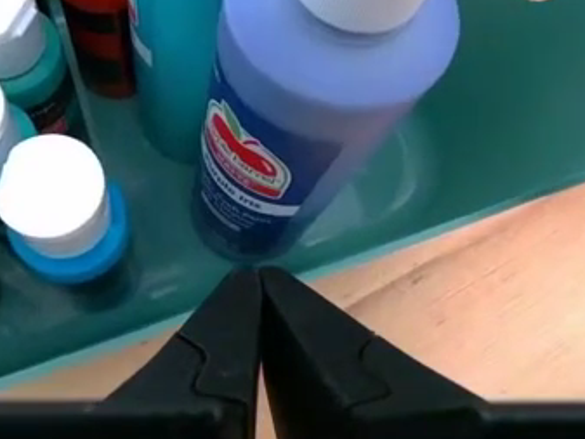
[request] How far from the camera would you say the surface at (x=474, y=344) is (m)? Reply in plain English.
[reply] Relative to the camera, the surface at (x=474, y=344) sits at a depth of 0.248 meters.
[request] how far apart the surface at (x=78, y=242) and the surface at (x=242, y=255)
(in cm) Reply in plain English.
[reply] The surface at (x=78, y=242) and the surface at (x=242, y=255) are 9.3 centimeters apart.
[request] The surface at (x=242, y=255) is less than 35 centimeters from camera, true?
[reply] yep
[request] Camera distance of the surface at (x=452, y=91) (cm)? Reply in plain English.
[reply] From the lens, the surface at (x=452, y=91) is about 23.8 centimeters away.
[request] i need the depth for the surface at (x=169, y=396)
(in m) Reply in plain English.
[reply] The camera sees the surface at (x=169, y=396) at a depth of 0.060 meters.
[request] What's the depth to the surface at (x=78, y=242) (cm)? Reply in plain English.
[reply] The depth of the surface at (x=78, y=242) is 13.8 centimeters.
